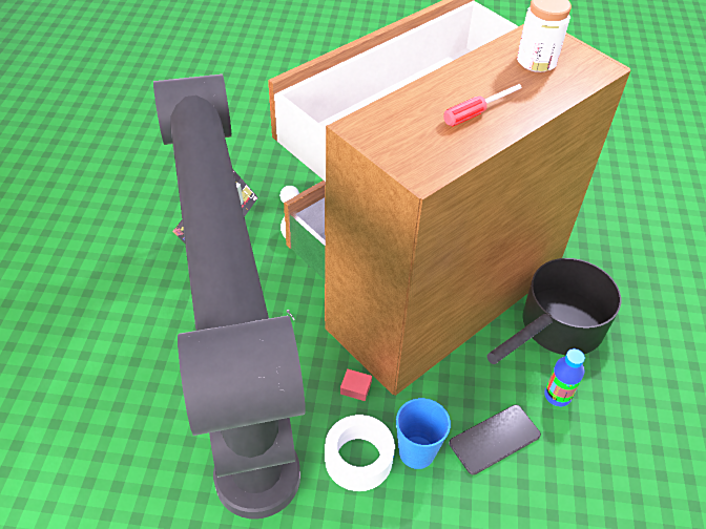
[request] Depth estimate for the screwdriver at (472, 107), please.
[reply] Roughly 1.08 m
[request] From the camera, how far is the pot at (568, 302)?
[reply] Roughly 1.51 m
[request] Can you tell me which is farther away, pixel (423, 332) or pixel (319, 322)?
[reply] Pixel (319, 322)
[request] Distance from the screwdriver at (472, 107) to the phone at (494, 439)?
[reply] Roughly 0.58 m
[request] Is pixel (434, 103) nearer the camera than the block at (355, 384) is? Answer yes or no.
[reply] Yes
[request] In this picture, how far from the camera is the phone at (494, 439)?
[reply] Roughly 1.30 m
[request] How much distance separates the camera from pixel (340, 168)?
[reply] Roughly 1.10 m
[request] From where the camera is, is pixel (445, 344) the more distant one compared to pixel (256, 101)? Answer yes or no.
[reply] No
